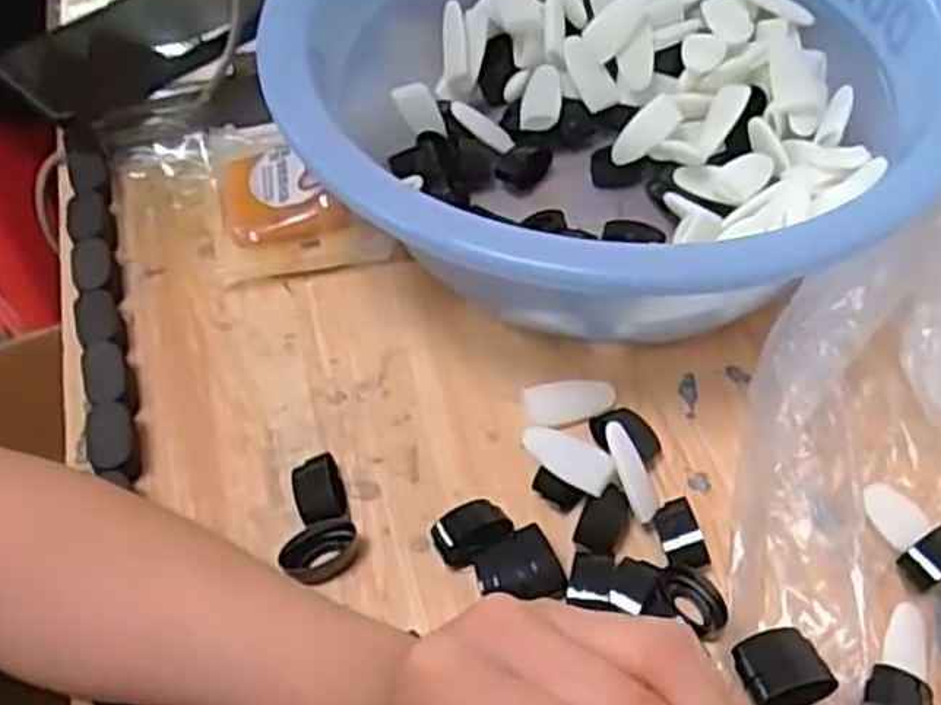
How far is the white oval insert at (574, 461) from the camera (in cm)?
39.6
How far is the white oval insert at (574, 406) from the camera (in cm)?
43.8
